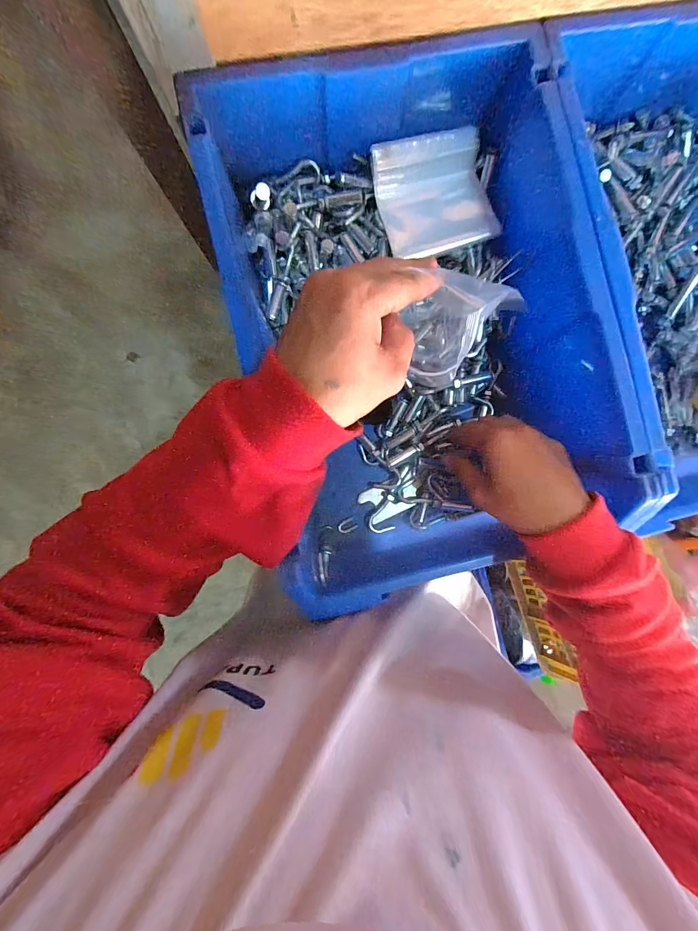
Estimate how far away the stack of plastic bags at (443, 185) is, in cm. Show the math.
Opposite edges: (419, 135), (447, 253)
Actual span ≈ 12.0 cm
Span in the image = √((447 - 419)² + (253 - 135)²) = 121 px
Focal length ≈ 370 px
Distance = focal length · actual span / span in the image = 370 · 12.0 / 121 = 36.7 cm
